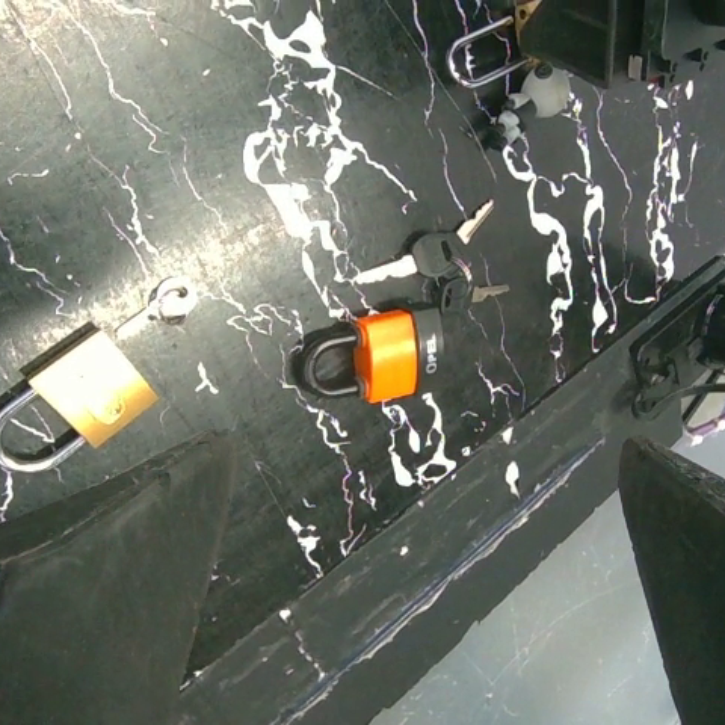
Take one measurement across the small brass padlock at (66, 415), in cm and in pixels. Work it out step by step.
True span ≈ 3.2 cm
Opposite edges: (33, 373), (87, 442)
Apparent span = √((87 − 33)² + (442 − 373)²) = 88 px
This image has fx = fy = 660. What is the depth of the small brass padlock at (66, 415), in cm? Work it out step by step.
Distance from the camera = focal length × true span ÷ apparent span = 660 × 3.2 ÷ 88 = 24.0 cm
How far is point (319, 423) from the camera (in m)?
0.33
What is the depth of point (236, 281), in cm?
28.2
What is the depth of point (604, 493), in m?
0.50
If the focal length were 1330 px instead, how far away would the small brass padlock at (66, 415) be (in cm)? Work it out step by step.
Distance from the camera = focal length × true span ÷ apparent span = 1330 × 3.2 ÷ 88 = 48.4 cm
